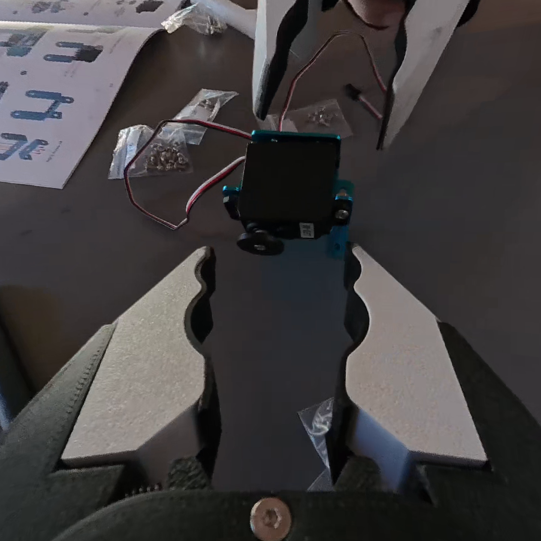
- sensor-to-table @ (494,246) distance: 0.191 m
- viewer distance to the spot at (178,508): 0.051 m
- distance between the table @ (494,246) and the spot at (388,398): 0.163 m
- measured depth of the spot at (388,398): 0.070 m
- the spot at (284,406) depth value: 0.160 m
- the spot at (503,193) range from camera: 0.208 m
